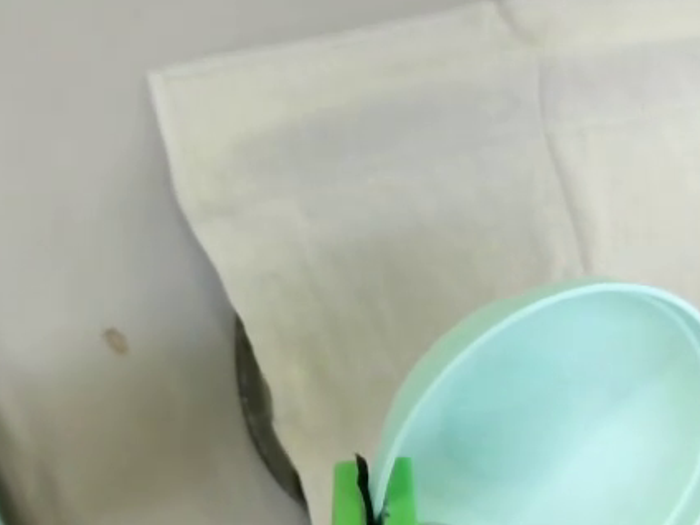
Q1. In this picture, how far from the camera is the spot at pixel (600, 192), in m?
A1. ~0.365 meters

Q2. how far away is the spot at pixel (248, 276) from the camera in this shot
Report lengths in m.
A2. ~0.309 meters

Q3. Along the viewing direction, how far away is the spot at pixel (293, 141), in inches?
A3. ~12.3 inches

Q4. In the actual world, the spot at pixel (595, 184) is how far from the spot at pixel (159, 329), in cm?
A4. ~28.0 centimeters

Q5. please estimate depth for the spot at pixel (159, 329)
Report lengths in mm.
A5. ~301 millimeters

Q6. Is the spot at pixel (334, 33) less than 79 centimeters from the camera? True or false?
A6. true

